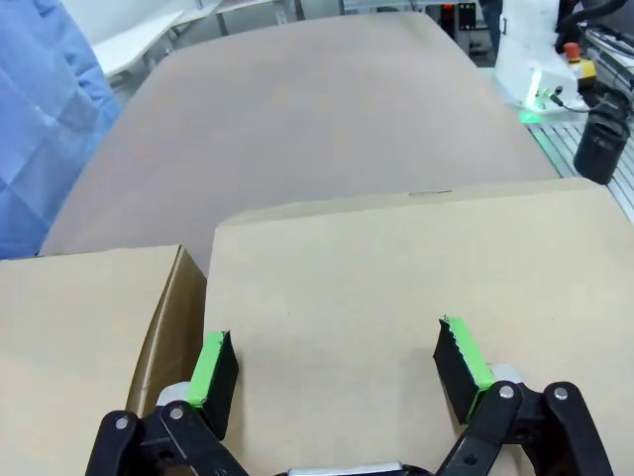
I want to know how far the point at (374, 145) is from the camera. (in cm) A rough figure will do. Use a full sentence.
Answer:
The camera depth at the point at (374, 145) is 36cm.
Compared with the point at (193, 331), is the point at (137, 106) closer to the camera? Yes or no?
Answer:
no
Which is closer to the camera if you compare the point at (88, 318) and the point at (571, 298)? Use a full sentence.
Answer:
Weighing the point at (88, 318) against the point at (571, 298) for camera distance, the nearer is the point at (571, 298).
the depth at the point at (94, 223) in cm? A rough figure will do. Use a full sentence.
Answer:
From the lens, the point at (94, 223) is about 36cm away.
